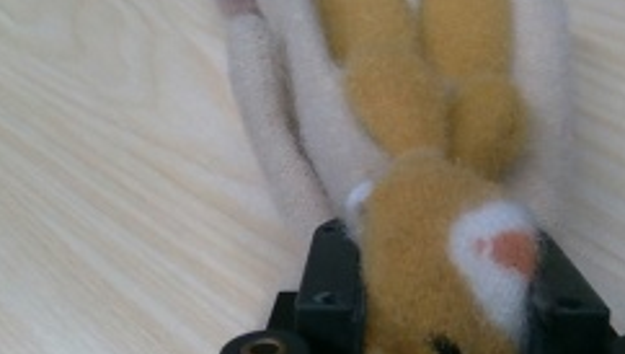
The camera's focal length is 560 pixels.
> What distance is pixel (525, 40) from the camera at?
12.0 centimeters.
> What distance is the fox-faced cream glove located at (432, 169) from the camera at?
8.7 centimeters.
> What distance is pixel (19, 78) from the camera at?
20.3 centimeters.
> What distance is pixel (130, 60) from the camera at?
19.7 centimeters.
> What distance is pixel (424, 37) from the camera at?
12.2 centimeters.
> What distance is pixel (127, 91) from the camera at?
19.1 centimeters.
